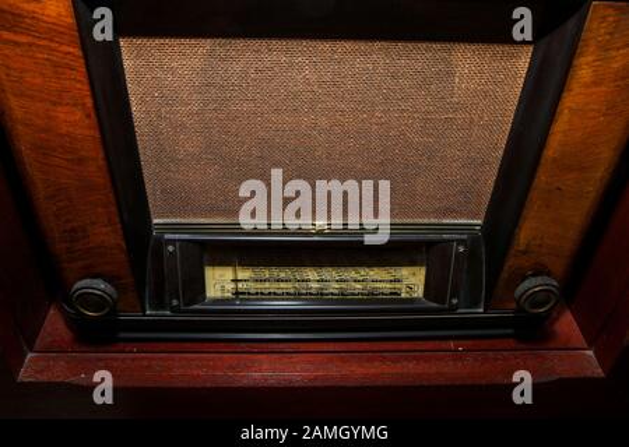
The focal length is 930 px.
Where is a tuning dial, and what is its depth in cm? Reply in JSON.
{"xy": [92, 298], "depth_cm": 78.8}
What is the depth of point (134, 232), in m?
0.77
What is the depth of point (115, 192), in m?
0.74
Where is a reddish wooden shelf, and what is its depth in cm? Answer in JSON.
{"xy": [309, 361], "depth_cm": 83.0}
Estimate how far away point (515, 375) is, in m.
0.82
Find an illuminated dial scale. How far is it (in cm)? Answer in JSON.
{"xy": [312, 281], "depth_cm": 80.6}
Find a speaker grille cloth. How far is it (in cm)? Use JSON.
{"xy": [322, 119], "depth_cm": 73.3}
